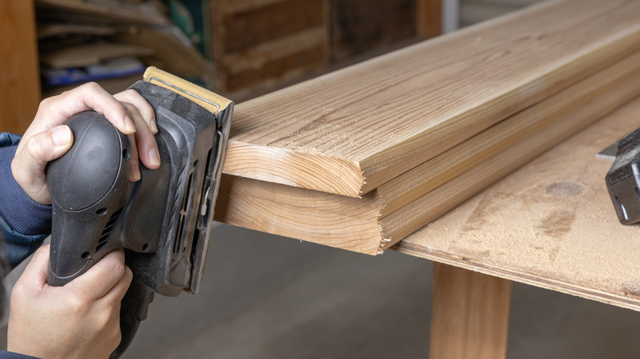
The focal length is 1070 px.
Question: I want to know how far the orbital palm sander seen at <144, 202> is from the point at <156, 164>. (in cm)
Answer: 3.9 cm.

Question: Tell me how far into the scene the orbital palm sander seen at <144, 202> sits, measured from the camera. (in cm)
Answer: 96.4 cm.

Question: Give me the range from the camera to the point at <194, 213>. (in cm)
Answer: 100.1 cm.

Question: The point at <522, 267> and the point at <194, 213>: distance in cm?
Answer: 30.7 cm.

